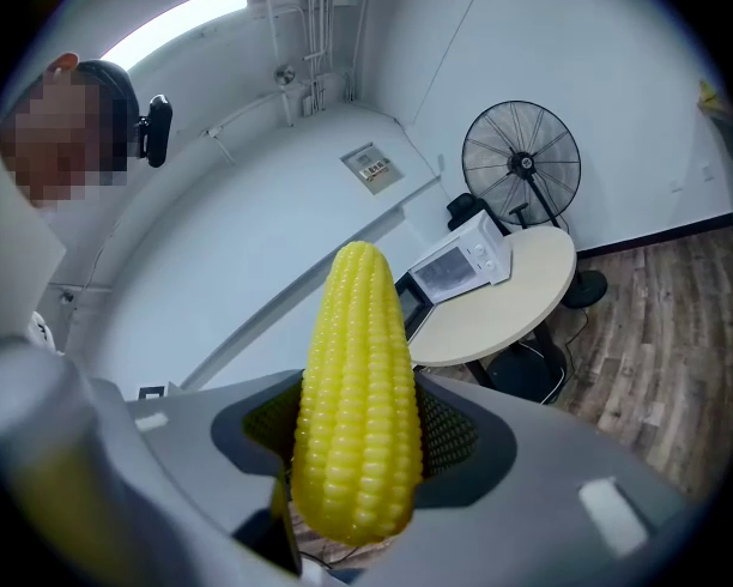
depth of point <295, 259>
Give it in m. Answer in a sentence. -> From where the picture was taken, point <295, 259> is about 1.51 m away.
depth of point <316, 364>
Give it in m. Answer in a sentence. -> From where the picture was taken, point <316, 364> is about 0.08 m away.
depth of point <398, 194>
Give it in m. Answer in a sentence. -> From where the picture was taken, point <398, 194> is about 1.70 m away.
